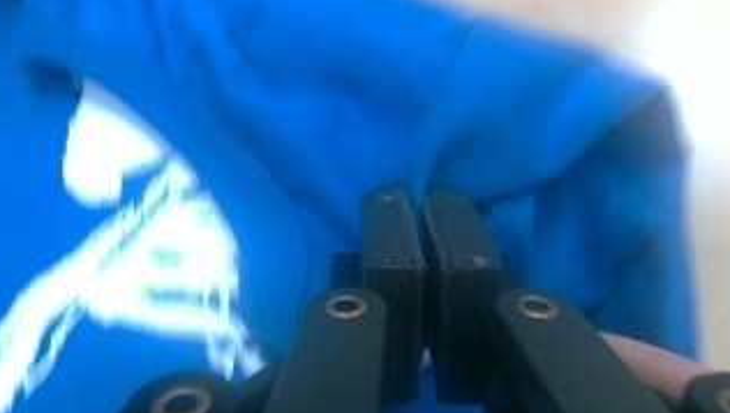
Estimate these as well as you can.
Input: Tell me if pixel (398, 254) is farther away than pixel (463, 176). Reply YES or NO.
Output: NO
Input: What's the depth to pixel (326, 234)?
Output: From the lens, pixel (326, 234) is about 11.2 centimeters away.
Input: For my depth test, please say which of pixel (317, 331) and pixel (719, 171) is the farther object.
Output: Of the two, pixel (317, 331) and pixel (719, 171), the farther is pixel (719, 171).
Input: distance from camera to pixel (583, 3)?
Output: Pixel (583, 3) sits 17.7 centimeters from the camera.
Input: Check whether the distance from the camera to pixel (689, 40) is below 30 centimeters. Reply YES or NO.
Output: YES
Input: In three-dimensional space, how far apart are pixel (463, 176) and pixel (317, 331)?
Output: distance from pixel (463, 176) to pixel (317, 331) is roughly 5.9 centimeters
